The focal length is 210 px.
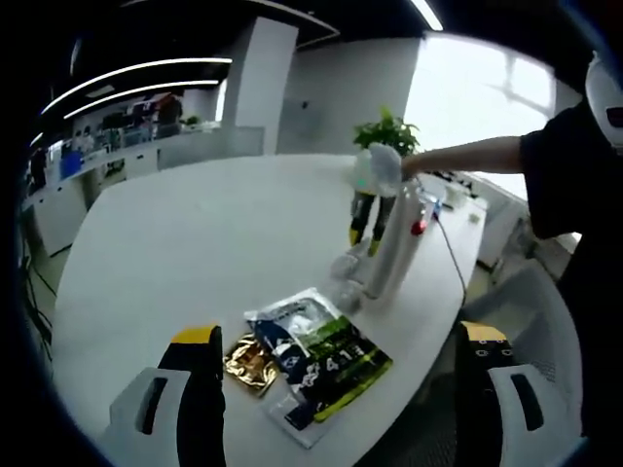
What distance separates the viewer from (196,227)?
37.7 centimetres

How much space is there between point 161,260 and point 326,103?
9.687ft

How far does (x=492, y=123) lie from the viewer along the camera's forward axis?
1.410 m

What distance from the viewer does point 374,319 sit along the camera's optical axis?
27.2cm

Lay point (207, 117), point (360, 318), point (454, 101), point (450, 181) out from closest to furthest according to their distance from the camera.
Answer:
point (360, 318), point (450, 181), point (454, 101), point (207, 117)

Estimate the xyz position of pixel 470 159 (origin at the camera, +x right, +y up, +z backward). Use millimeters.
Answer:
(227, 133, -266)

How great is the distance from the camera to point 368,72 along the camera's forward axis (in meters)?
1.965

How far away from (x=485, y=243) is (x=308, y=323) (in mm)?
2262

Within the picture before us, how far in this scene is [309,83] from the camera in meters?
2.482

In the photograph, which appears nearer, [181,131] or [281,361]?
[281,361]

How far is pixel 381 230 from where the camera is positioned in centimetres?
35.2

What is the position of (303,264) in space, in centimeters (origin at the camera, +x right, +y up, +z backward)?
(-5.1, -4.1, -34.9)

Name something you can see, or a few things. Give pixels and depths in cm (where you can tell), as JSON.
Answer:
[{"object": "dark sleeve", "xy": [565, 165]}, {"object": "gold sachet", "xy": [251, 362], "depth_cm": 18.3}]

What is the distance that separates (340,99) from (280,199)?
8.292 ft

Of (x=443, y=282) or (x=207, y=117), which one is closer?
(x=443, y=282)

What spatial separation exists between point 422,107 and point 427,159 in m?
2.201

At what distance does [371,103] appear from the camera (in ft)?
7.000

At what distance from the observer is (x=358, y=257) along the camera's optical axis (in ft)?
1.162
